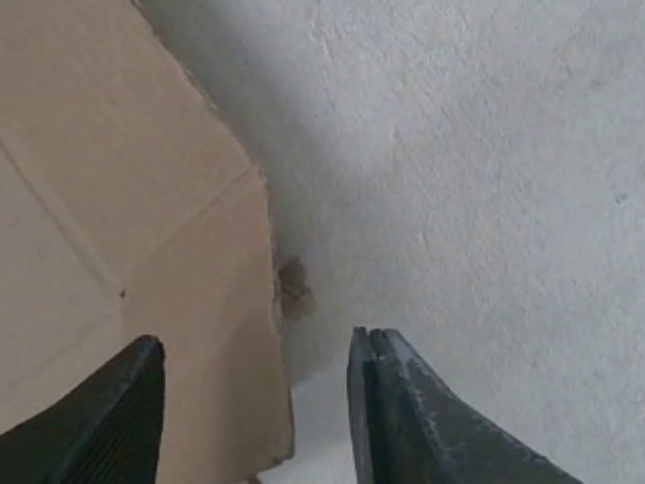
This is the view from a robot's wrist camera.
Question: Could you tell me how far apart pixel (218, 412) and pixel (71, 430) really are? Tell me briefly.
Answer: About 2.9in.

Question: Let me know the depth of pixel (394, 172). Answer in a sentence.
Answer: Its depth is about 7.9in.

Question: depth from camera for pixel (71, 430)
Tell me briefly.
Answer: Approximately 4.0in.

